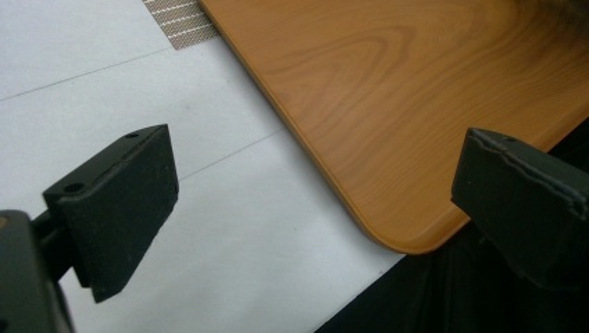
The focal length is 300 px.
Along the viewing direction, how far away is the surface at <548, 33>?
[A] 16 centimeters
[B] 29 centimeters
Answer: B
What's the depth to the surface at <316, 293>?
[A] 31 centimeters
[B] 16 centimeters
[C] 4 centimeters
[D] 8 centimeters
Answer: B
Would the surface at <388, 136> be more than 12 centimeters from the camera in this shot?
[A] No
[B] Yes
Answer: B
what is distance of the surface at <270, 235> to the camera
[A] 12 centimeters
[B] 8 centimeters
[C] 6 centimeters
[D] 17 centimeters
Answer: D
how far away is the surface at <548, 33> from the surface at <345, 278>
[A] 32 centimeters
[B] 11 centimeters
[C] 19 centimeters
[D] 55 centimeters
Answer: A
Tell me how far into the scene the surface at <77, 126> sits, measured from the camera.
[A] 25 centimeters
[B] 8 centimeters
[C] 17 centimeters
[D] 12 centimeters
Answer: C
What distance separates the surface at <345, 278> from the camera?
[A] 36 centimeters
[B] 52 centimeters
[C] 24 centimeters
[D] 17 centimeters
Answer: D
